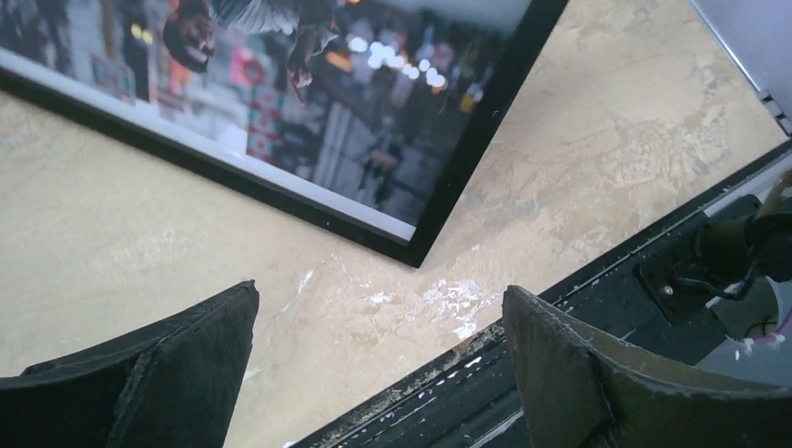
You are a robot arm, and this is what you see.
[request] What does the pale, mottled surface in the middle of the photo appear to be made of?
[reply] Stone or worn, coated board
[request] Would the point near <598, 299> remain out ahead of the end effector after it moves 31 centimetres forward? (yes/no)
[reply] no
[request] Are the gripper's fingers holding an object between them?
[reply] No, there is nothing held between the gripper's fingers.
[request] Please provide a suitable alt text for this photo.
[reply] A dark-framed picture lies on a worn beige surface, with two black gripper fingers in the foreground.
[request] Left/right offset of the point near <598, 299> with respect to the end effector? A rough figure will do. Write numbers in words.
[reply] twenty-one centimetres right
